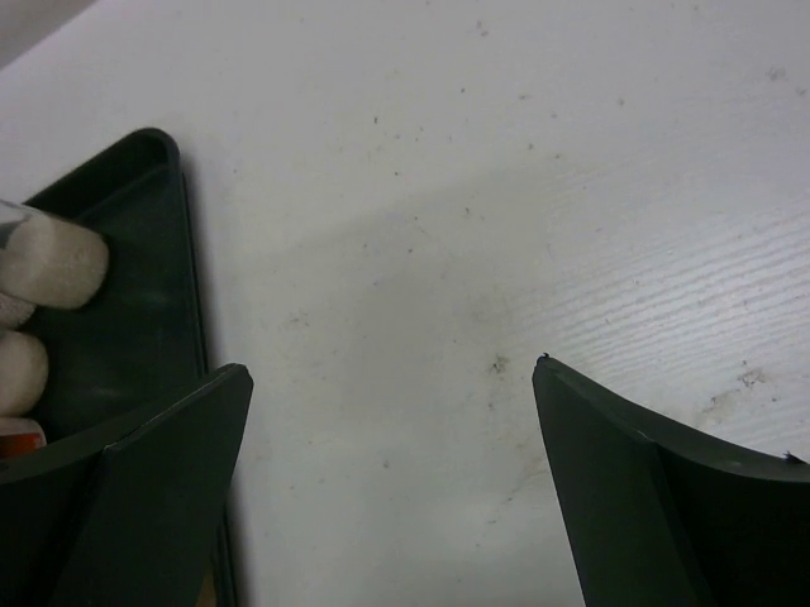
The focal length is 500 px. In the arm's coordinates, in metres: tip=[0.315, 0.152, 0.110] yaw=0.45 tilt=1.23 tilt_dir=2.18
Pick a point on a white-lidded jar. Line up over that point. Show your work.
White-lidded jar: at (55, 259)
Where the gripper would land: (479, 405)
Gap right in the image ≈ -0.258 m
Gap up in the image ≈ 0.103 m
Image right, in the arm's axes = (cos(yaw), sin(yaw)) = (cos(0.45), sin(0.45)) = (0.900, 0.435)
Image up, in the arm's axes = (-sin(yaw), cos(yaw)) = (-0.435, 0.900)
Move = gap right · image right + gap up · image up = -0.258 · (0.900, 0.435) + 0.103 · (-0.435, 0.900) = (-0.277, -0.020) m
New position = tip + move = (0.315, 0.152) + (-0.277, -0.020) = (0.038, 0.132) m
Length of the move = √((-0.277)² + (-0.020)²) = 0.278 m
Lined up already (within 0.02 m)? 0.278 ≥ 0.02, so no
